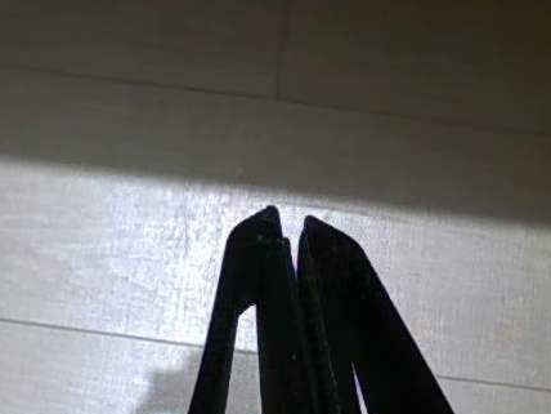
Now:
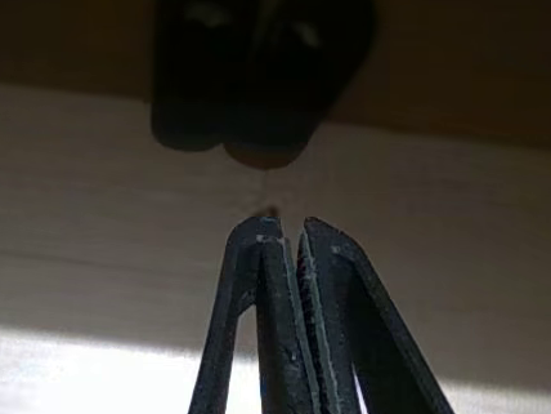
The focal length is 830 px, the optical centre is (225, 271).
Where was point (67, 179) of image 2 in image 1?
out of view
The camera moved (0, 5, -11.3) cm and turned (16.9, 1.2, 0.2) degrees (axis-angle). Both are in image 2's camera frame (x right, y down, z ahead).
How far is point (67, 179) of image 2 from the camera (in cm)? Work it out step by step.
Match in image 1: out of view, so can't triangulate
Depth by eye ≈ 80.9 cm
